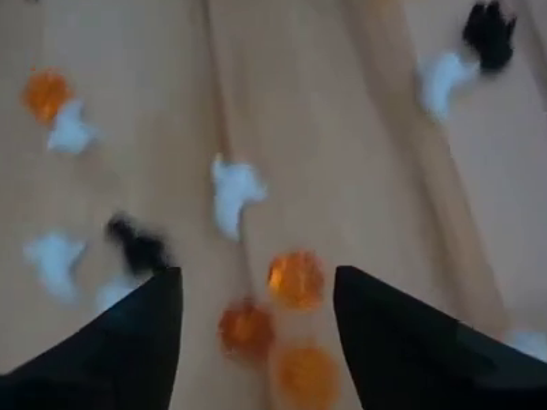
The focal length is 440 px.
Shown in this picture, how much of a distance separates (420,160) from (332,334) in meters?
0.08

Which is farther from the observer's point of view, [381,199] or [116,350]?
[381,199]

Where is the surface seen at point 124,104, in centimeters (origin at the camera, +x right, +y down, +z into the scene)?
(-7.4, -5.0, 21.4)

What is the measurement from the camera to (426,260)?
0.615 feet

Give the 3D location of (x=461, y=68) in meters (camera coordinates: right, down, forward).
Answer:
(0.083, -0.061, 0.212)

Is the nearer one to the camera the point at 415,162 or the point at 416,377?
the point at 416,377

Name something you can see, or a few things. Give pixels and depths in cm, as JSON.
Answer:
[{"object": "orange beads", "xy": [295, 278], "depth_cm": 17.4}]

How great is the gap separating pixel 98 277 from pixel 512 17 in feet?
0.73

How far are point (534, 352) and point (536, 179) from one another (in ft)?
0.23

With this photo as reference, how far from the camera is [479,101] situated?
211 millimetres

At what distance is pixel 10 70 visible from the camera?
22.3cm

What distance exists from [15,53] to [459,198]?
233mm

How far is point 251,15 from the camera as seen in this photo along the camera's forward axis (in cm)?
23.0

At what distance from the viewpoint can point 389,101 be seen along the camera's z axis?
0.21 metres

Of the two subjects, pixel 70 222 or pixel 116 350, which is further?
pixel 70 222

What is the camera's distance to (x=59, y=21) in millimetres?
233

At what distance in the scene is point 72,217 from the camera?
0.638 feet

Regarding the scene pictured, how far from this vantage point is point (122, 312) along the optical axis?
7.6 cm
